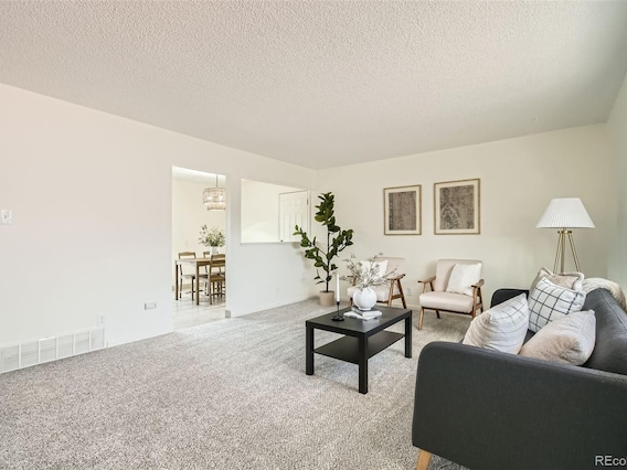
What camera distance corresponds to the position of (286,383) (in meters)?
2.56

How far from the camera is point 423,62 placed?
7.98ft

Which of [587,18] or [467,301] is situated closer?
[587,18]

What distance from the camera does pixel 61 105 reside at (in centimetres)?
314

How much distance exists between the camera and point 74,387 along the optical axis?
2.50m

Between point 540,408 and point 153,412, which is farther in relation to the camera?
point 153,412

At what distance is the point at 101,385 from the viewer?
2.54 metres

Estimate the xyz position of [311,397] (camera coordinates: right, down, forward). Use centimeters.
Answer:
(-1, 116, 233)

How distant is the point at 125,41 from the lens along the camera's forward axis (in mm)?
2155

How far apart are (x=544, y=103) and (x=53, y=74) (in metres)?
4.39

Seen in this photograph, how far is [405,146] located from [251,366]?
3597 millimetres

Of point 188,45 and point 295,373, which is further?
point 295,373

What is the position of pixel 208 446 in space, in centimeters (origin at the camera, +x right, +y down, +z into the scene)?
(-58, 116, 180)

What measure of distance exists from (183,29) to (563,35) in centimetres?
243

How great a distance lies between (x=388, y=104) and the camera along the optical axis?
3205 mm

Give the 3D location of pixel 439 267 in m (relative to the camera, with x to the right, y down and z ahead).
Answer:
(1.81, 0.47, 4.68)

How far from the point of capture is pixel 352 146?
469cm

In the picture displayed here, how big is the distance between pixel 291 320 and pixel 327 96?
2.86m

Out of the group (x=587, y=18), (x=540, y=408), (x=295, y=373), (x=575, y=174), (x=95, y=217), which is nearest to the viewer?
(x=540, y=408)

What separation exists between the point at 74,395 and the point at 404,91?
140 inches

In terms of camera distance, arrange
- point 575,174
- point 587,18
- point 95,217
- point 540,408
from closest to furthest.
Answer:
point 540,408 < point 587,18 < point 95,217 < point 575,174

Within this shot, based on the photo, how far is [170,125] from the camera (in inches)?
149

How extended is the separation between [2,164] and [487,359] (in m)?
3.86
